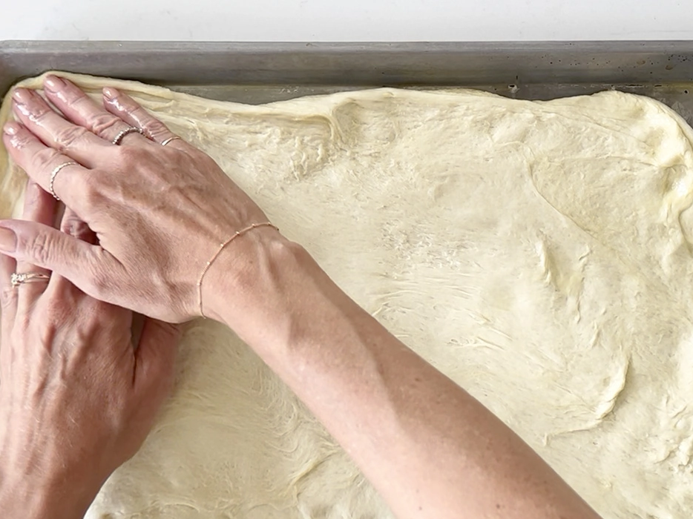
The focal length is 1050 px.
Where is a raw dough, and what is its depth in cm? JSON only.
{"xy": [466, 287], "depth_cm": 57.4}
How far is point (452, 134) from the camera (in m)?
0.583
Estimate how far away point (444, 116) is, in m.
0.585
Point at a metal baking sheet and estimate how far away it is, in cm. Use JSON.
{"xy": [521, 70], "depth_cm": 59.9}
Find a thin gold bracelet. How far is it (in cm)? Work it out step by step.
Pixel: (219, 253)
Endpoints: (198, 309), (254, 223)
Size in the image = sqrt((254 - 198)^2 + (309 - 223)^2) = 103 px
Real size ≈ 4.9 cm
Depth = focal length * real size / size in the image = 1050 * 4.9 / 103 = 50.0 cm
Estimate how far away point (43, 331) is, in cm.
52.2
